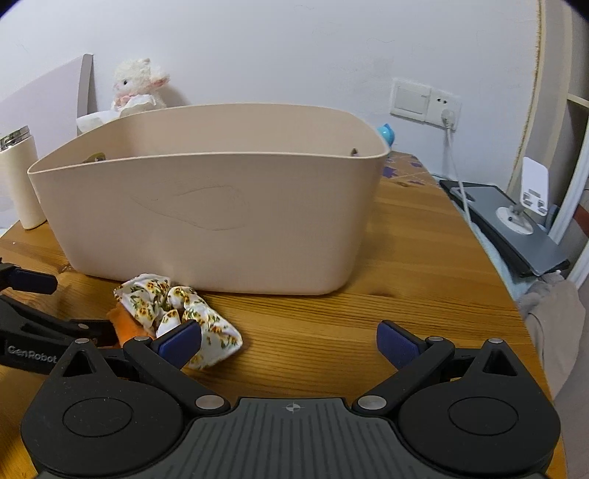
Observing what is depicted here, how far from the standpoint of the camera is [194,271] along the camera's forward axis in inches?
7.25

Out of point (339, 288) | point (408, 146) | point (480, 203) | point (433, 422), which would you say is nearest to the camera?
point (433, 422)

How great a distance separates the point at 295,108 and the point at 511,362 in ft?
1.02

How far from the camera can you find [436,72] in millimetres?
449

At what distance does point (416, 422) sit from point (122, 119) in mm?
390

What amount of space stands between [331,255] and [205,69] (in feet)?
1.90

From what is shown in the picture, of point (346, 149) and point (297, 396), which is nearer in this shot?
point (297, 396)

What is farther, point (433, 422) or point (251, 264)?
point (251, 264)

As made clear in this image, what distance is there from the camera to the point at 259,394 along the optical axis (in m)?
0.15

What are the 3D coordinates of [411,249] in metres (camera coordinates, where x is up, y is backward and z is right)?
(0.009, -0.278, 0.124)

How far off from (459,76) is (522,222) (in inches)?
14.01

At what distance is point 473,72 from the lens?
424mm

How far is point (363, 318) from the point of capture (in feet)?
0.67

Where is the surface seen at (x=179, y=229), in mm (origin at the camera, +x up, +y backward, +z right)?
(17, -158, -72)

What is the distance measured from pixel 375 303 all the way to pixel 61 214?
263 millimetres

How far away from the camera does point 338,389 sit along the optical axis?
15.6 cm

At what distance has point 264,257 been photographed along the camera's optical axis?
175 mm

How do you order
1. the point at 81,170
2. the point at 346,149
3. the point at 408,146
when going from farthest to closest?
the point at 408,146 > the point at 346,149 > the point at 81,170

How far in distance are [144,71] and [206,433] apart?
2.134 ft

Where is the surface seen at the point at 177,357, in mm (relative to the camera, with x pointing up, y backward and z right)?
(-40, -97, -47)

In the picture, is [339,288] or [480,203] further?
[480,203]

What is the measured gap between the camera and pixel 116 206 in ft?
0.48

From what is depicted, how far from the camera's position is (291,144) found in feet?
1.01
